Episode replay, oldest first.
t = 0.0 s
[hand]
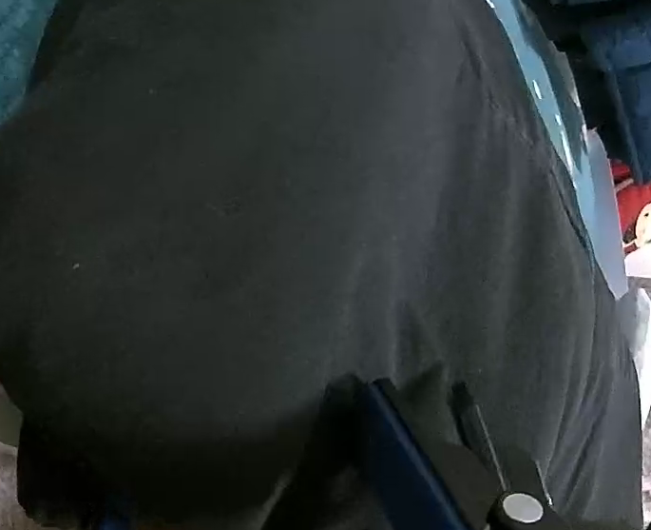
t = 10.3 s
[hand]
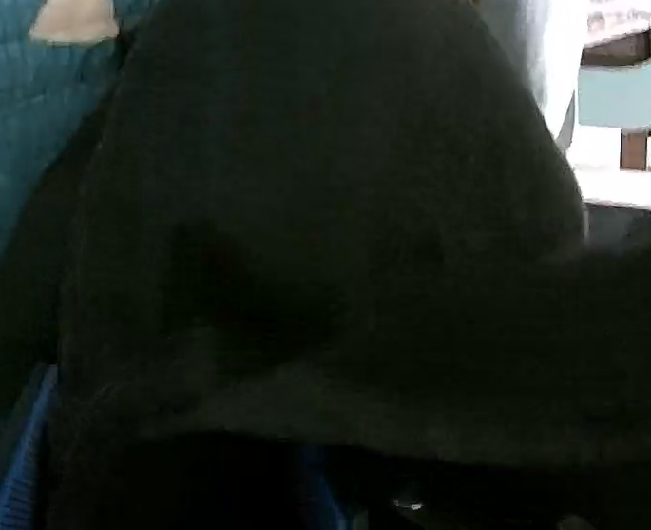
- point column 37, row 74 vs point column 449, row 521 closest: point column 449, row 521
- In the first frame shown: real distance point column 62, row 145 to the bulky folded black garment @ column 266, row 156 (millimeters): 39
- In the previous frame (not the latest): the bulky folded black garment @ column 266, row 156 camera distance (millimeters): 110
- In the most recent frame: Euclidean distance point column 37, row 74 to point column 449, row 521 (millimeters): 161
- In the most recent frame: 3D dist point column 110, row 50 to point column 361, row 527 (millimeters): 170
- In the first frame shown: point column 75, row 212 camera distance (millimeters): 92
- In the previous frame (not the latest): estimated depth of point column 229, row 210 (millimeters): 105
